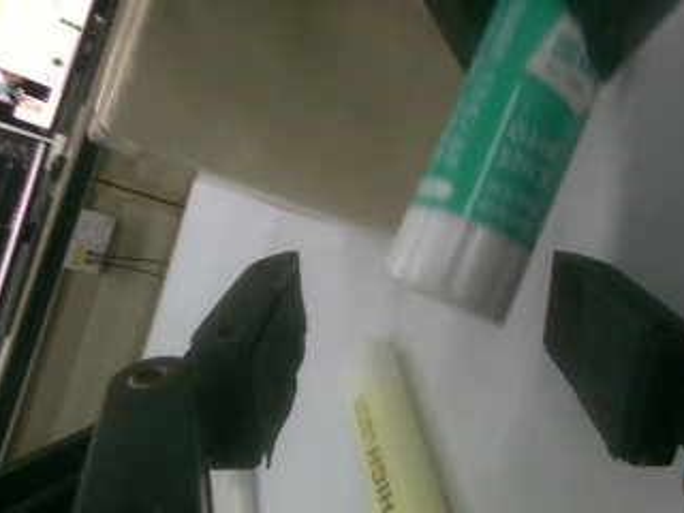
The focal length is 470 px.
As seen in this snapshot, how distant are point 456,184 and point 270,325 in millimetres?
41

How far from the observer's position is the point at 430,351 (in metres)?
0.160

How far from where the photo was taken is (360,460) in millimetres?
154

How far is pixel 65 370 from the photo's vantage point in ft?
4.467

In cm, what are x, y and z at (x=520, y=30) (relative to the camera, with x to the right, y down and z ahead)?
(3.3, -4.1, 8.2)

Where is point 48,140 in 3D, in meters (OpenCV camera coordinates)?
(-0.998, -0.398, 1.665)

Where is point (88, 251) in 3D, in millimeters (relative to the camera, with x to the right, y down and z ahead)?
(-708, -15, 1366)

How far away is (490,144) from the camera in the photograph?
81mm

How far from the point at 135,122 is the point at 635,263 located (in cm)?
12.8

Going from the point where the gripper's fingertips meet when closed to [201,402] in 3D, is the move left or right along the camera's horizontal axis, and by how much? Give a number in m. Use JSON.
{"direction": "left", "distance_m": 0.039}

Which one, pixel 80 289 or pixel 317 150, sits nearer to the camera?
pixel 317 150

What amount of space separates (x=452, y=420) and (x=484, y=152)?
0.317 feet

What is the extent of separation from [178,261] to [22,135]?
5.109 ft

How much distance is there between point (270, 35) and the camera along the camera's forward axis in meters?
0.121

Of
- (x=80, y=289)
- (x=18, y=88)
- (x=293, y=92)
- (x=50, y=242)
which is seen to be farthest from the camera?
(x=18, y=88)

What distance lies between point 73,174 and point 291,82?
1105mm

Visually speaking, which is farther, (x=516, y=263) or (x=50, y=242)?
(x=50, y=242)

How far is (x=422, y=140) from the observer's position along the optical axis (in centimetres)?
15.3

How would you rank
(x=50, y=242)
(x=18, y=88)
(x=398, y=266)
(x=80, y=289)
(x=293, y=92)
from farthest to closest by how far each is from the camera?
(x=18, y=88)
(x=80, y=289)
(x=50, y=242)
(x=293, y=92)
(x=398, y=266)

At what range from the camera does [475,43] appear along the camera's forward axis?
10.0 centimetres

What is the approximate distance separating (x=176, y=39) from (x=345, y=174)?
0.185 ft

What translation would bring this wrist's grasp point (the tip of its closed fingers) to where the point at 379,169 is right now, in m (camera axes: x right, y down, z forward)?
(-0.007, -0.035, 0.033)

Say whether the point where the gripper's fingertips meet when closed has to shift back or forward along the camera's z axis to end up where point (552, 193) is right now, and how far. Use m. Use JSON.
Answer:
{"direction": "back", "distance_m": 0.029}

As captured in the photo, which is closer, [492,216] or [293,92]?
[492,216]

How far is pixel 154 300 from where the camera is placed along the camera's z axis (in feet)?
4.816

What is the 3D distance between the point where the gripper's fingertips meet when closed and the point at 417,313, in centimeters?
6.0

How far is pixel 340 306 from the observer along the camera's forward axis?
212mm
